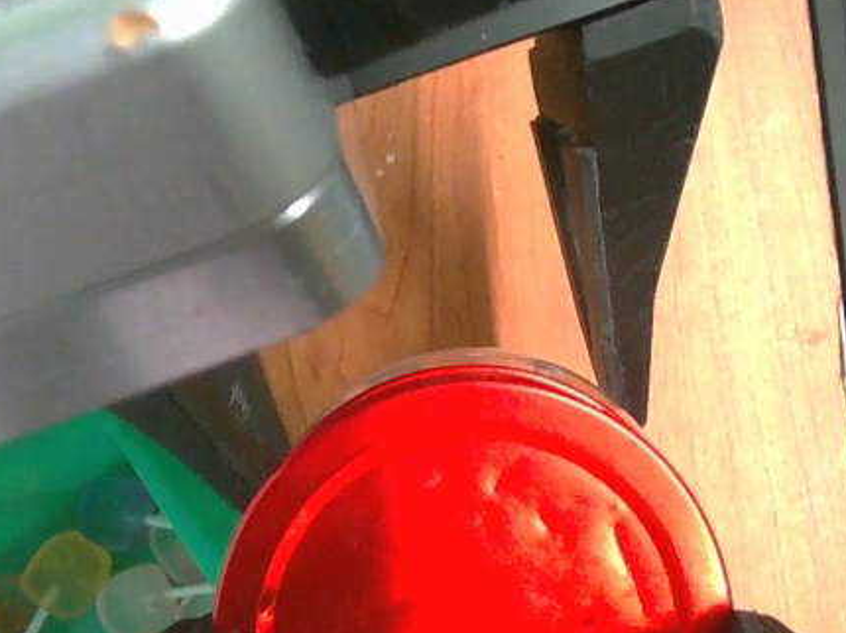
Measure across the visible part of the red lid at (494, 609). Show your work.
Real span: about 6.1 cm
Edge pixels: (217, 612), (728, 607)
Apparent span = sqrt((728 - 217)^2 + (612 - 607)^2) = 511 px
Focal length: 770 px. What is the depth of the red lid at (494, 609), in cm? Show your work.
Depth = focal length * real span / apparent span = 770 * 6.1 / 511 = 9.2 cm
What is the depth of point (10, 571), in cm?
21.5
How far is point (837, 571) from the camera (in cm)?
21.6
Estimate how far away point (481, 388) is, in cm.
9.2
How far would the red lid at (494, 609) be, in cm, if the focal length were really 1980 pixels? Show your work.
Depth = focal length * real span / apparent span = 1980 * 6.1 / 511 = 23.6 cm
